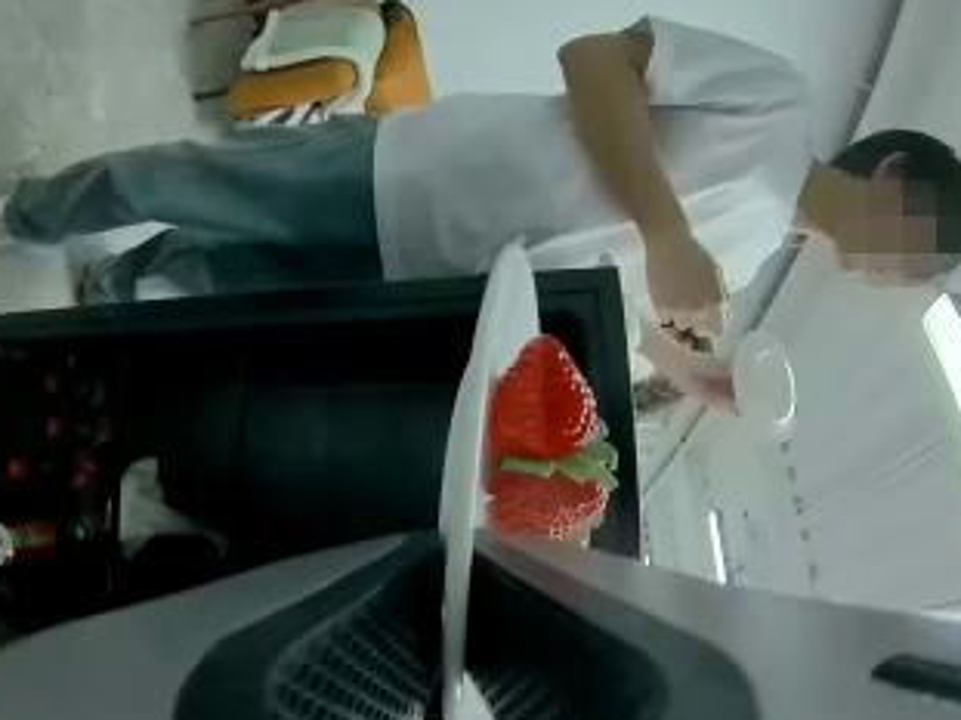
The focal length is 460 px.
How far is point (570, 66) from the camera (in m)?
0.525
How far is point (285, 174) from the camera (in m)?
0.538
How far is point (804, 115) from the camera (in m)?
0.477
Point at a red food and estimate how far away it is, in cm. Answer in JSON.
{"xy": [545, 403], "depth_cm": 12.7}
